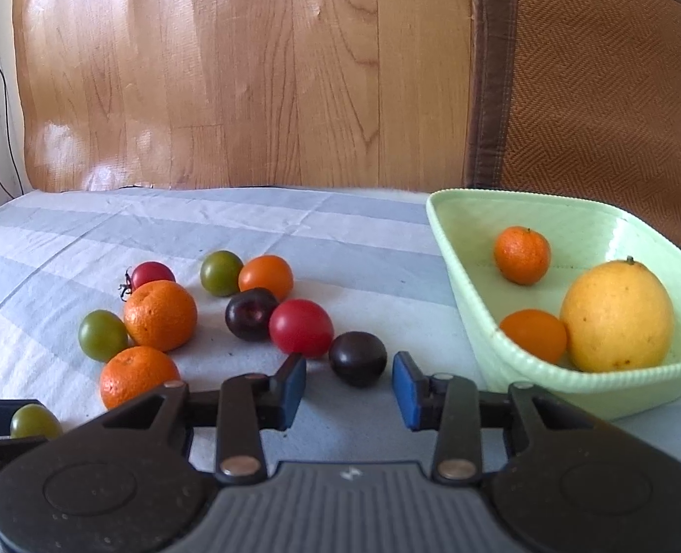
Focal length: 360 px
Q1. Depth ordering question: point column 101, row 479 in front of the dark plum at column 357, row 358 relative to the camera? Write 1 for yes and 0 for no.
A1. 1

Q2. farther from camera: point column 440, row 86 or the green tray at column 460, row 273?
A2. point column 440, row 86

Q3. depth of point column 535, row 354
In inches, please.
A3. 5.6 in

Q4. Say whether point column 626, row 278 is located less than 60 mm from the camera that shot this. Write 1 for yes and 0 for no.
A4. 0

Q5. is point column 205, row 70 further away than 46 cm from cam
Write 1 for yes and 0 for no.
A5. 0

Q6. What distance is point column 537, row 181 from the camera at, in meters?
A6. 0.327 m

